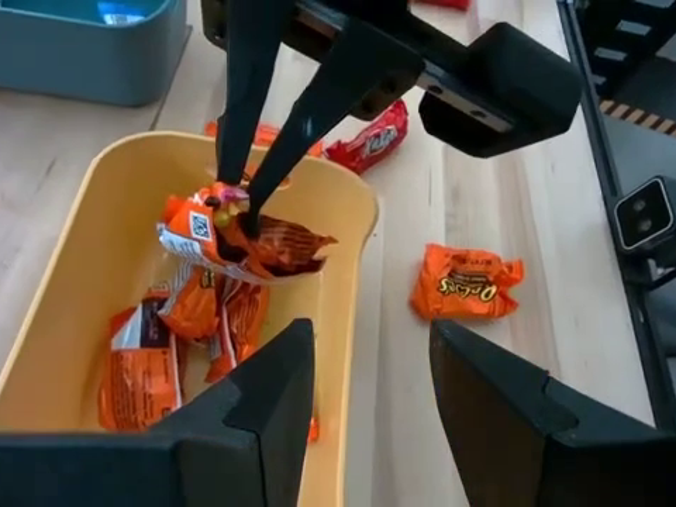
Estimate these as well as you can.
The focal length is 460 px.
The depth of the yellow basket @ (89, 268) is 21.8 cm.
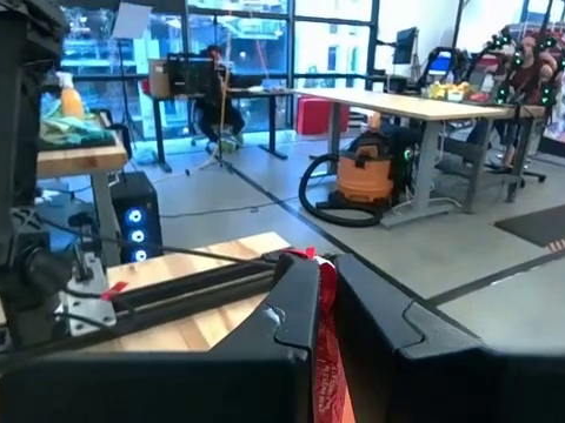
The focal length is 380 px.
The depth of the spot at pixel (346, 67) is 456.9 cm.
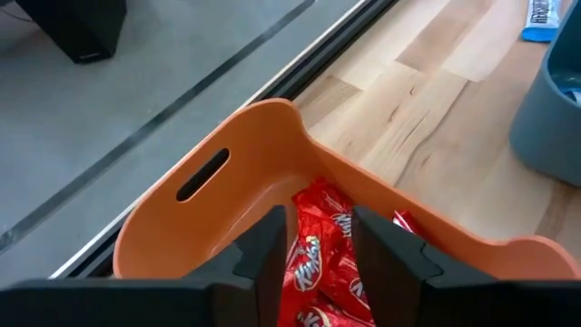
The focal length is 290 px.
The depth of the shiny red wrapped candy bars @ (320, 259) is 17.8 cm.
